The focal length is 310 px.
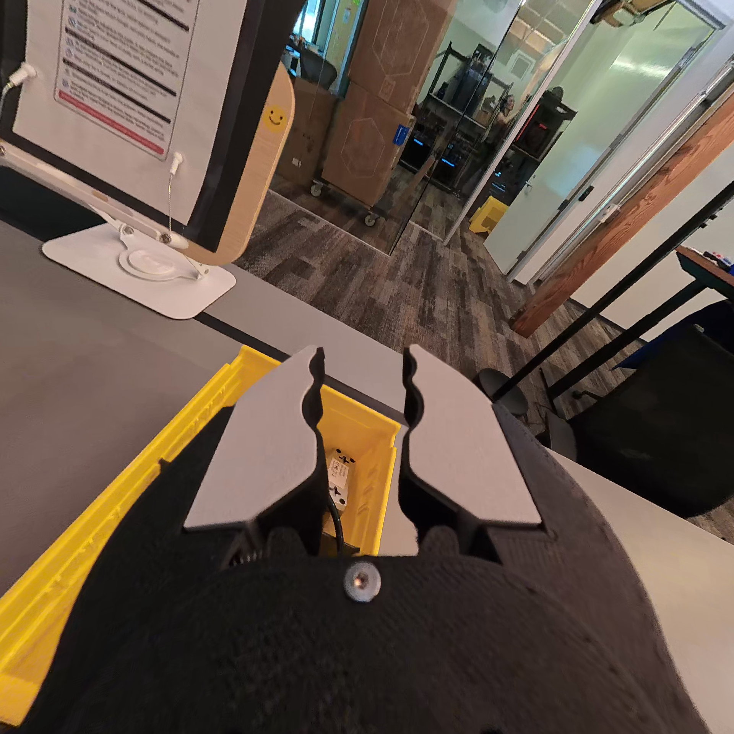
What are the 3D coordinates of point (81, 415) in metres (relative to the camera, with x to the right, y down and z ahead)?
(-0.308, 0.052, 0.332)

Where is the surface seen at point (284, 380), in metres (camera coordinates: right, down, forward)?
(-0.028, 0.005, 0.105)

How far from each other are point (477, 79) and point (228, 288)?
5642 mm

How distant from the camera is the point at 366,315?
2.012 m

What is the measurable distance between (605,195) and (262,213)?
3.423m

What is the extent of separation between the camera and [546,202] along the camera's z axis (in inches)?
141.54

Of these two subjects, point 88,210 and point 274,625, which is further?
point 88,210

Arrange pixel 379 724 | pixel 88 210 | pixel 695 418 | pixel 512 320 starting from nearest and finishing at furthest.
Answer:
pixel 379 724, pixel 88 210, pixel 695 418, pixel 512 320

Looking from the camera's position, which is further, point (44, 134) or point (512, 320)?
point (512, 320)

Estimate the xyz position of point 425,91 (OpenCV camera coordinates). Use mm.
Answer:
(687, -3244, 3627)

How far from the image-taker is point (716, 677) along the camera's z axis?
502 millimetres

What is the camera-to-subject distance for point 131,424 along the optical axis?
34.8cm

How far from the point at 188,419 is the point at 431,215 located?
483.5 centimetres

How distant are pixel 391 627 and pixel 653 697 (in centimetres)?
3.6

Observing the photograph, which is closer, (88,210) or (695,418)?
(88,210)

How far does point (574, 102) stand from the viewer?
3506 millimetres

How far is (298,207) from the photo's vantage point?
267.7 cm

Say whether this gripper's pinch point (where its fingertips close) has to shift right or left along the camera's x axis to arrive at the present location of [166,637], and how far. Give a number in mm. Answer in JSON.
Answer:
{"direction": "left", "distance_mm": 28}

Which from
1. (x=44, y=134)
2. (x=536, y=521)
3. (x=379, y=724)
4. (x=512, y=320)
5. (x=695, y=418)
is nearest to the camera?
(x=379, y=724)

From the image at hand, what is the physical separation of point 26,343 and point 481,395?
1.640 feet

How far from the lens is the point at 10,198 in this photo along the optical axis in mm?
479

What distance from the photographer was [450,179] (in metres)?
4.432

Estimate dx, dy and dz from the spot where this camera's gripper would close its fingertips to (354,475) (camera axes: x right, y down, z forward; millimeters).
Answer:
(-15, 153, 267)

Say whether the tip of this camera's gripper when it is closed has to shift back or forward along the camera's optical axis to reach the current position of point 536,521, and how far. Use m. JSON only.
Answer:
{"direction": "back", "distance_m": 0.082}

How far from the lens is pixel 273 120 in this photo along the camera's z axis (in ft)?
1.090

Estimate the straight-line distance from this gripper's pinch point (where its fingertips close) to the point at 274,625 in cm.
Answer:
11.0
